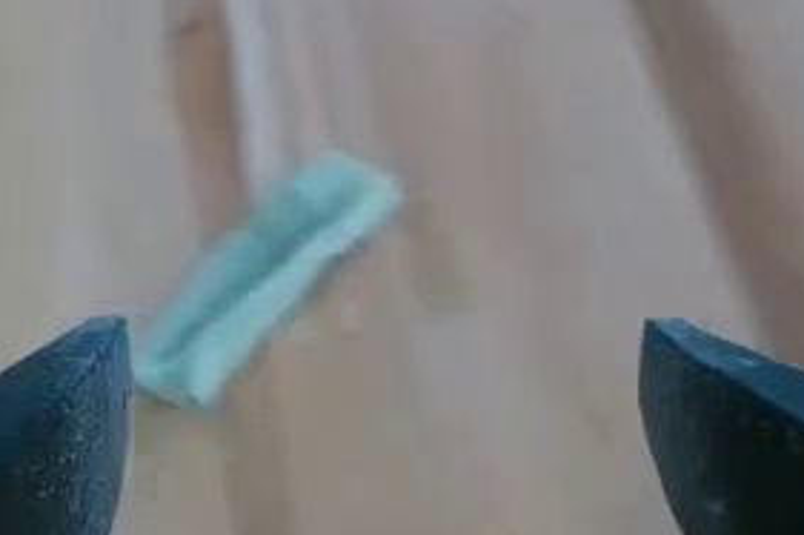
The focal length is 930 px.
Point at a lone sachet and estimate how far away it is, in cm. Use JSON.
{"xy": [270, 276], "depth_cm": 19.2}
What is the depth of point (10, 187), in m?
0.218
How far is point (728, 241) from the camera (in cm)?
17.7
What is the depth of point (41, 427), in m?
0.079
